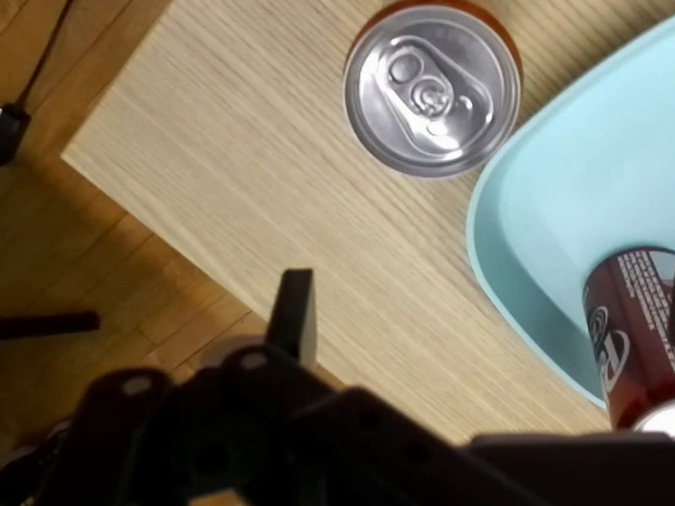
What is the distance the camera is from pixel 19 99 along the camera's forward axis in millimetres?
1204

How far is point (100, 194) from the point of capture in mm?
1256

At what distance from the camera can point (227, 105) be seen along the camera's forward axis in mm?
319

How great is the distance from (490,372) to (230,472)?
10.31 inches

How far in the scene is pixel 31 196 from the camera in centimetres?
128.9

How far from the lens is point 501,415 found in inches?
14.62

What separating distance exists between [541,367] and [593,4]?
0.607ft

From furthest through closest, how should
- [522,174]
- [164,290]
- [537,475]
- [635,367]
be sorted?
[164,290]
[522,174]
[635,367]
[537,475]

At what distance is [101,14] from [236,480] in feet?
3.736

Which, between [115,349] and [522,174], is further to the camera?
[115,349]

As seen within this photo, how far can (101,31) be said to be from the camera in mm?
1117

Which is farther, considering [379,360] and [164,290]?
[164,290]

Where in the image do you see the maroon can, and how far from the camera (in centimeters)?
(631, 328), 27.4 centimeters

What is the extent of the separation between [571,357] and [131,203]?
0.238 metres

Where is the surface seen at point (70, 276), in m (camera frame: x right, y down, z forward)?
(-0.531, 0.046, 1.355)

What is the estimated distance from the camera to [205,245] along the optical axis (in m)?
0.357

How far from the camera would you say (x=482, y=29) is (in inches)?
7.29

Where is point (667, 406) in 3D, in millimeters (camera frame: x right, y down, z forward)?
(118, 55, 235)
